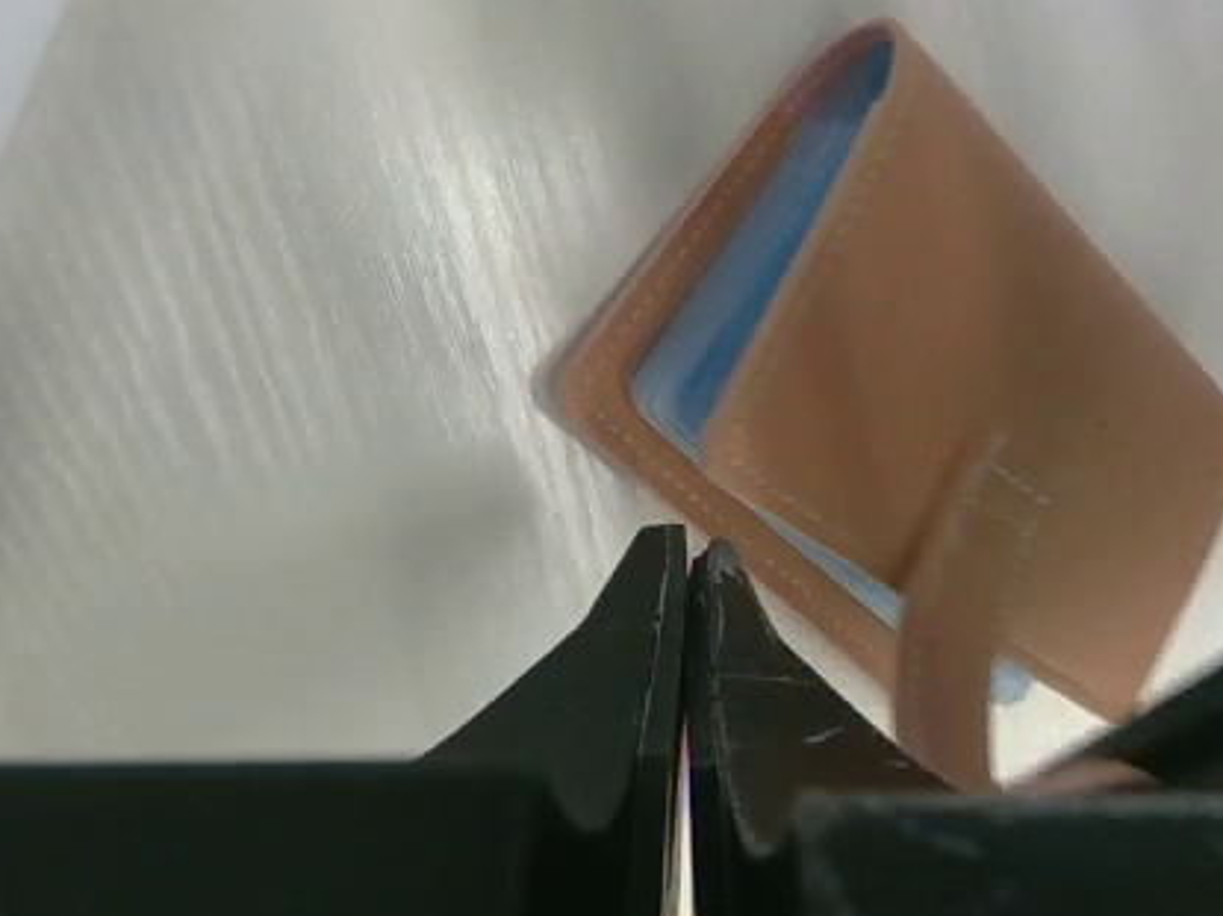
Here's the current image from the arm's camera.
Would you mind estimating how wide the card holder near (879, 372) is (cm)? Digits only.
8
